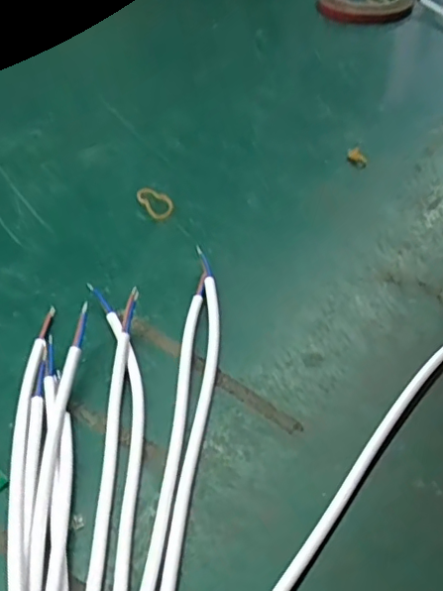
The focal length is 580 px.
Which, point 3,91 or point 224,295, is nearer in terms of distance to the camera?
point 224,295

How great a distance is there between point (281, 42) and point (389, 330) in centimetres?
41.9

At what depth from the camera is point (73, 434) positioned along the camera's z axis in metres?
0.294

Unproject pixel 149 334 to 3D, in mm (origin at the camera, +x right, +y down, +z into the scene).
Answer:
(-43, 24, 345)

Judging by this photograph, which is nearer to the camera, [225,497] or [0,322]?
[225,497]

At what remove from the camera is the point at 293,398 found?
31.3cm

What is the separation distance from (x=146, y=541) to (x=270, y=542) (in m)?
0.056

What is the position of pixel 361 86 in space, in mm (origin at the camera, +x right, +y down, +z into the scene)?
(133, -198, 571)

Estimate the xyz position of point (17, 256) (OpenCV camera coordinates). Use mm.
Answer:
(-140, -26, 401)

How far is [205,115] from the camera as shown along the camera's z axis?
0.537 meters

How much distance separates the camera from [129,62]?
62.8 cm

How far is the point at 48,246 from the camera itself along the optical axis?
40.9cm

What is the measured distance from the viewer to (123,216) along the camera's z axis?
1.410 feet

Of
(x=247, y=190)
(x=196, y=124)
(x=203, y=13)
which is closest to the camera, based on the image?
(x=247, y=190)

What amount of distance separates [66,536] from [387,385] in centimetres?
18.4

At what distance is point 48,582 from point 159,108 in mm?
429

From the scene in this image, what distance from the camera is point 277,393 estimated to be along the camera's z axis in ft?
1.032

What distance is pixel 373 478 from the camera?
0.277 m

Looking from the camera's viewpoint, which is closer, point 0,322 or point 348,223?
point 0,322

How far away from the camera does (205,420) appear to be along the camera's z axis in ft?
0.983

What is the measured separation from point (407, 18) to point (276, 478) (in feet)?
1.952

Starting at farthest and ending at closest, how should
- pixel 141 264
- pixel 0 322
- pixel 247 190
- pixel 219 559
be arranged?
1. pixel 247 190
2. pixel 141 264
3. pixel 0 322
4. pixel 219 559

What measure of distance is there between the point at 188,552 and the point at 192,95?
43.6 centimetres
